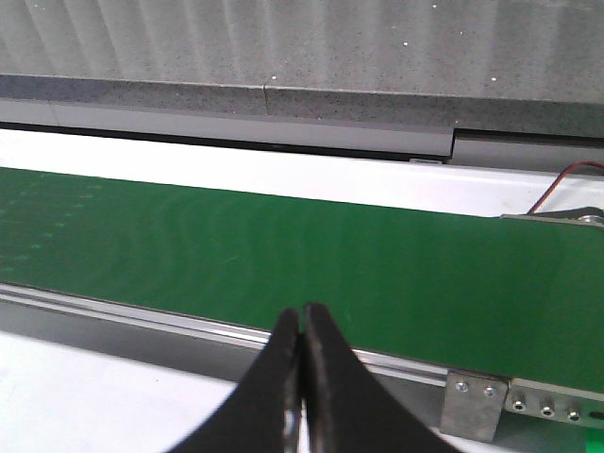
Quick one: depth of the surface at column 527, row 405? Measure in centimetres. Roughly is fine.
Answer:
27
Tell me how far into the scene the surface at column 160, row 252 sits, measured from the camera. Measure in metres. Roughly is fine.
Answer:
0.38
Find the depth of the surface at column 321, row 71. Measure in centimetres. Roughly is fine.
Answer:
59
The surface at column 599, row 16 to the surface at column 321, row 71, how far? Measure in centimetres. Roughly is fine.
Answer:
42
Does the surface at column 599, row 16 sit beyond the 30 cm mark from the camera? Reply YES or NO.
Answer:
YES
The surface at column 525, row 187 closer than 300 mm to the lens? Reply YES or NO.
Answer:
NO
